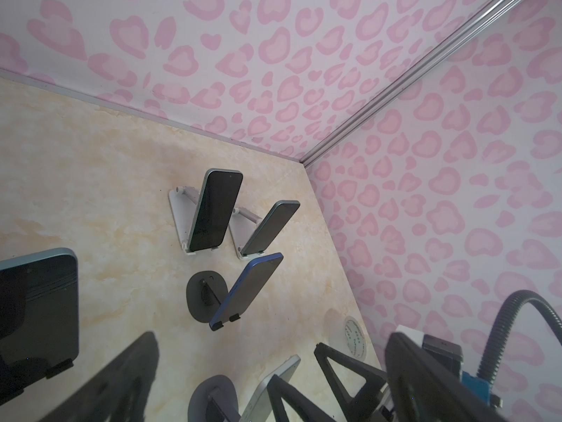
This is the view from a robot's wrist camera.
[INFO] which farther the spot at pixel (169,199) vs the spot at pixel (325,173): The spot at pixel (325,173).
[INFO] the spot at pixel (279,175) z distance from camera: 751 millimetres.
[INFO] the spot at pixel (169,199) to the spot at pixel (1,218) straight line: 211 millimetres.
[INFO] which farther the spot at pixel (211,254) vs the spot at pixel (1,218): The spot at pixel (211,254).
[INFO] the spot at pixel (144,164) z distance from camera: 435 millimetres.
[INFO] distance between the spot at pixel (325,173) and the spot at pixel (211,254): 578 millimetres.
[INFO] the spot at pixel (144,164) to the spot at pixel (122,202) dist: 89 millimetres.
